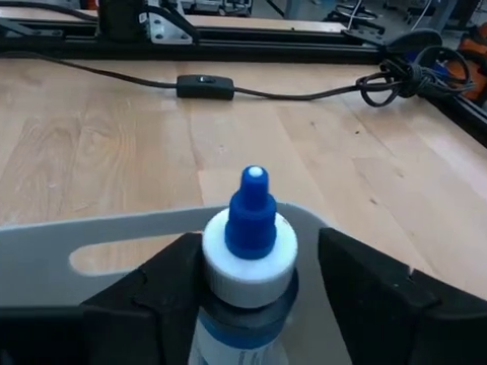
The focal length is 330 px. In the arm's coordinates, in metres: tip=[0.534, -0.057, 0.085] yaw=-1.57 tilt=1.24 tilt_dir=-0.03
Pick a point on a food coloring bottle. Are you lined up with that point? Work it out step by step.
Food coloring bottle: at (250, 238)
Where the gripper would land if lowered straight down: (263, 240)
Error right in the image ≈ -0.007 m
Error up in the image ≈ -0.015 m
Image right, in the arm's axes = (cos(yaw), sin(yaw)) = (cos(-1.57), sin(-1.57)) = (0.001, -1.000)
Image up, in the arm's axes = (-sin(yaw), cos(yaw)) = (1.000, 0.001)
Move = error right × image right + error up × image up = -0.007 × (0.001, -1.000) + (-0.015) × (1.000, 0.001) = (-0.015, 0.007) m
New position = tip + move = (0.534, -0.057) + (-0.015, 0.007) = (0.519, -0.050) m
Length of the move = √((-0.015)² + 0.007²) = 0.017 m
Lined up (within 0.02 m)? 0.017 < 0.02, so yes
